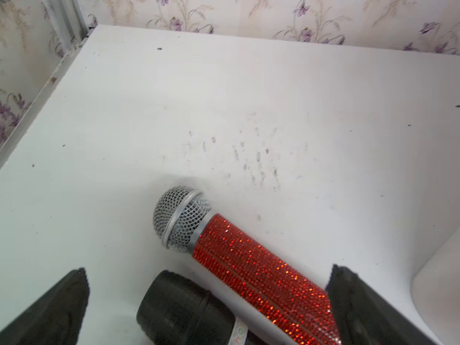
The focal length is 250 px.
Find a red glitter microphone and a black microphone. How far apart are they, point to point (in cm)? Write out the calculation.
Red glitter microphone: pixel (263, 278), depth ≈ 17.7 cm
Black microphone: pixel (186, 312), depth ≈ 16.0 cm
Difference in the image plane ≈ 5.4 cm
Depth difference = 17.7 − 16.0 = 1.7 cm
Total distance = √(difference in the image plane² + depth difference²) = √(5.4² + 1.7²) = 5.7 cm
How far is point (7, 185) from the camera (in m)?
0.26
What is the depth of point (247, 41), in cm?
42.3
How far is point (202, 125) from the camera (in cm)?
30.8
